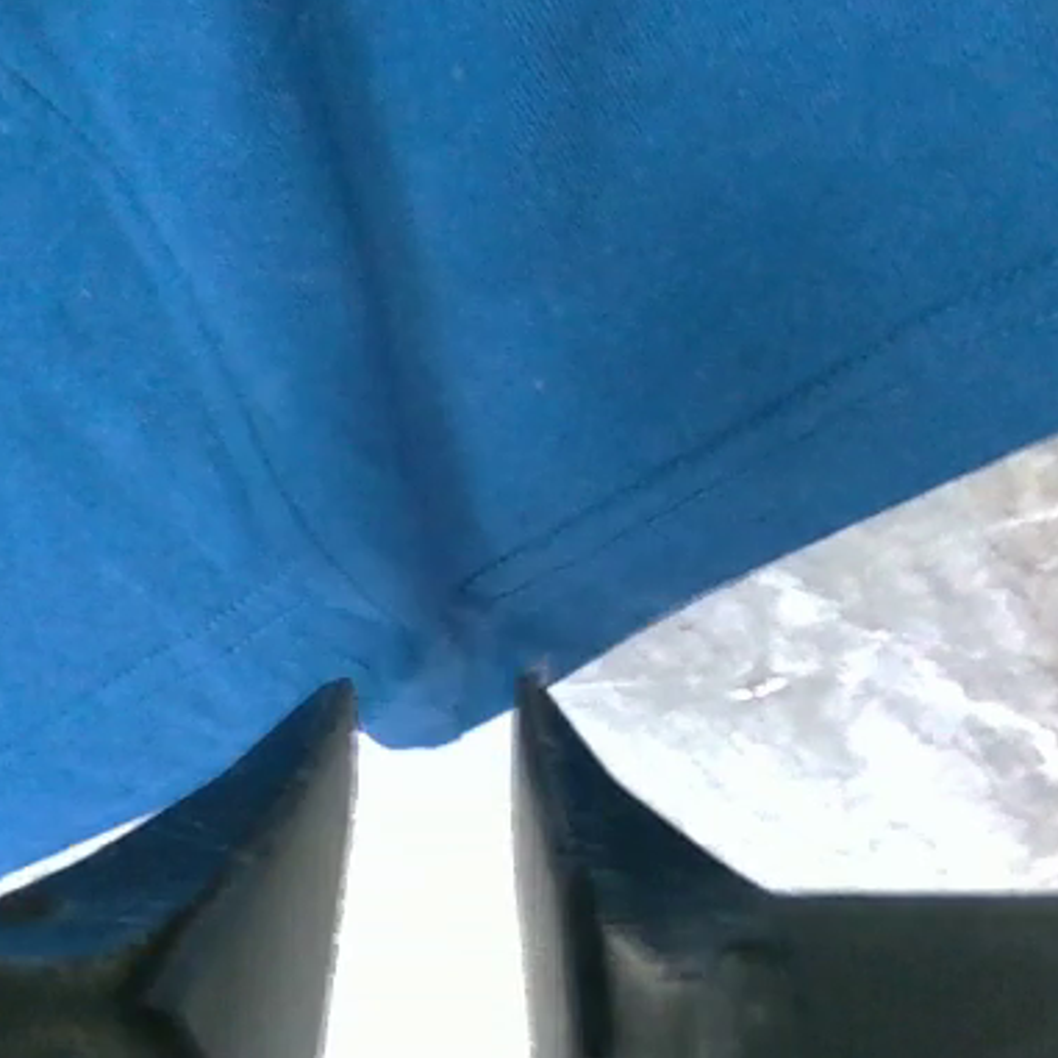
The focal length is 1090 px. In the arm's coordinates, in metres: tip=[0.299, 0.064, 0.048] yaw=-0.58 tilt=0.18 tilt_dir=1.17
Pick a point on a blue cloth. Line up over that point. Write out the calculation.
Blue cloth: at (118, 329)
Where the gripper would land: (445, 554)
Offset right in the image: about -0.045 m
Offset up in the image: about 0.038 m
Image right, in the arm's axes = (cos(yaw), sin(yaw)) = (cos(-0.58), sin(-0.58)) = (0.836, -0.548)
Image up, in the arm's axes = (-sin(yaw), cos(yaw)) = (0.548, 0.836)
Move = offset right * image right + offset up * image up = -0.045 * (0.836, -0.548) + 0.038 * (0.548, 0.836) = (-0.017, 0.056) m
Target = tip + move = (0.299, 0.064) + (-0.017, 0.056) = (0.282, 0.120) m
Distance to move = sqrt((-0.017)^2 + 0.056^2) = 0.059 m
Lined up already (within 0.02 m)? 0.059 >= 0.02, so no
